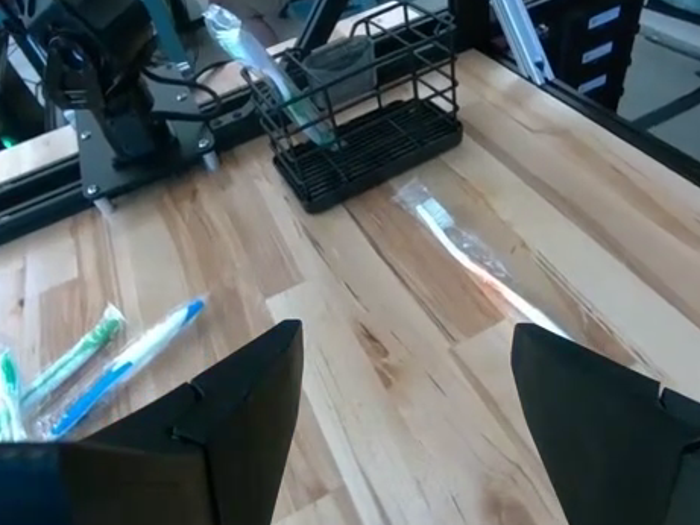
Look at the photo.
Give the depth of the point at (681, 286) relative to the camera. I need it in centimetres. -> The depth is 29.7 cm.
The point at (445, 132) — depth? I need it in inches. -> Looks like 17.0 in.
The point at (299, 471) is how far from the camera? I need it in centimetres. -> It's roughly 27.1 cm from the lens.
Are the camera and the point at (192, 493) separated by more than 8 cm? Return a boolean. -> false
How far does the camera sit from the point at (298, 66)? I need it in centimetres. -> 44.5 cm, roughly.
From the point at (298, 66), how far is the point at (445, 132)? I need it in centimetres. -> The distance is about 14.5 cm.
